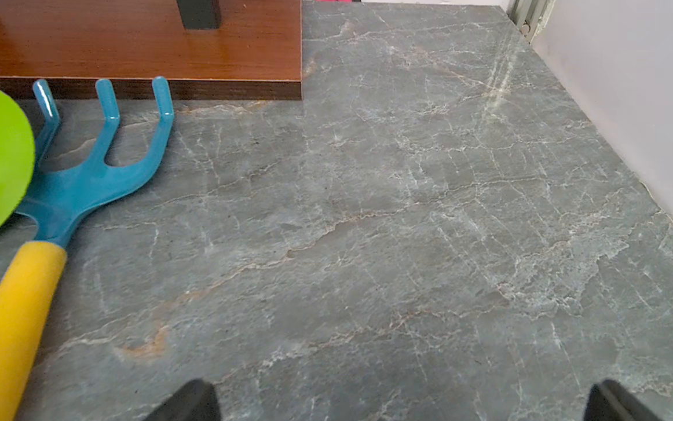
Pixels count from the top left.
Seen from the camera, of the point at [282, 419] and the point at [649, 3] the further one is the point at [649, 3].
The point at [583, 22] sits 35 cm from the camera.
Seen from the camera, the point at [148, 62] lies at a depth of 29 cm.
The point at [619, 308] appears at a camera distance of 21 cm.
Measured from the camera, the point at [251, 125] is 28 cm away.
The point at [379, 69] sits 33 cm from the camera.
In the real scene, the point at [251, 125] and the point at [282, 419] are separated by 18 cm, point to point.
